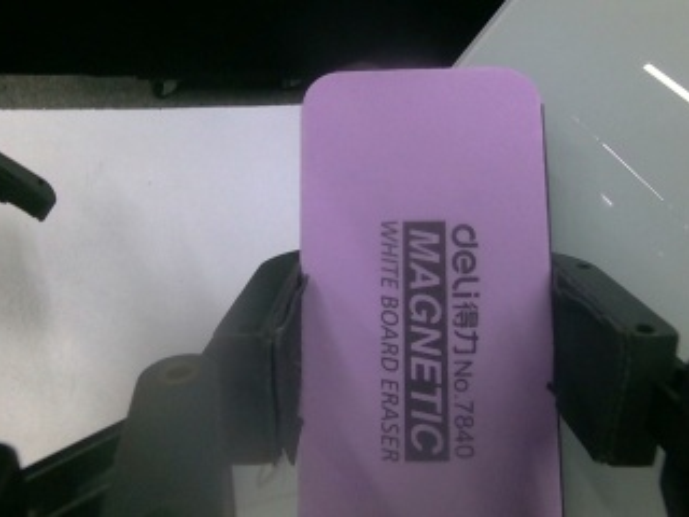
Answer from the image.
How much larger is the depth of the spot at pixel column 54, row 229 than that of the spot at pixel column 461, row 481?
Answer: approximately 24.4 cm
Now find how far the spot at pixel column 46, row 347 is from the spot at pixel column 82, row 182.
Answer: approximately 13.5 cm
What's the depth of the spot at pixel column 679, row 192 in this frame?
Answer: approximately 11.2 cm
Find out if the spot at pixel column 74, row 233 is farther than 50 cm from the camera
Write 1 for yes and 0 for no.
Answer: 0
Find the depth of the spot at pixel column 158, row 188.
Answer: approximately 37.1 cm
